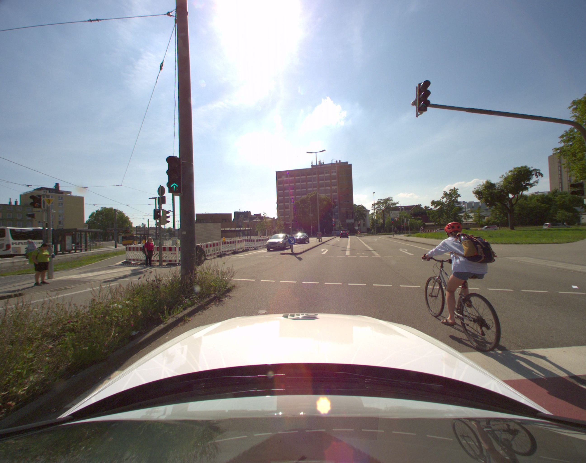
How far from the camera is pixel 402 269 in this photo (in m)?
8.69

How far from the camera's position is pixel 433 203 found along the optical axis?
7950cm

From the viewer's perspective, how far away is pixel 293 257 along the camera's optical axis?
1315 centimetres

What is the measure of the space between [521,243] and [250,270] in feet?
65.8

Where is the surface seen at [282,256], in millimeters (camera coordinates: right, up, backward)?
(-907, -1641, -13855)

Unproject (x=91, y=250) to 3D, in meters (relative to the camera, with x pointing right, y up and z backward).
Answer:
(-28.07, -2.76, -30.00)

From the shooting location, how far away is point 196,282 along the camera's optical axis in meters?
5.07

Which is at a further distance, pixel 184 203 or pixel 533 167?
pixel 533 167

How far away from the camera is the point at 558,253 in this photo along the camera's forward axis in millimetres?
11225

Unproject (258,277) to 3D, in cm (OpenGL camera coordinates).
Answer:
(-133, -161, -764)

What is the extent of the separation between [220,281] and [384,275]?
534 cm

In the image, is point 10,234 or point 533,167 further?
point 533,167

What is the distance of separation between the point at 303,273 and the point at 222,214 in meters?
55.2

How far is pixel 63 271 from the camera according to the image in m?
12.0

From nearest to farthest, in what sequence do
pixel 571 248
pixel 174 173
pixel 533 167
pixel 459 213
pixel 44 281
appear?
pixel 174 173 → pixel 44 281 → pixel 571 248 → pixel 533 167 → pixel 459 213

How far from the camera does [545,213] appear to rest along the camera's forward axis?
7482 cm

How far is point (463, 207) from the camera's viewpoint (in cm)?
7409

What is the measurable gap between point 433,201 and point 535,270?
3257 inches

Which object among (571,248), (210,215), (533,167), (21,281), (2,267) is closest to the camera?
(21,281)

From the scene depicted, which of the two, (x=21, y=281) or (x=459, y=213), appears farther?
(x=459, y=213)

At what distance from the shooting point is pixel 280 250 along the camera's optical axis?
18.9 meters

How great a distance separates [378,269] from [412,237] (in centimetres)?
2896

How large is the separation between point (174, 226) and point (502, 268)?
95.4ft
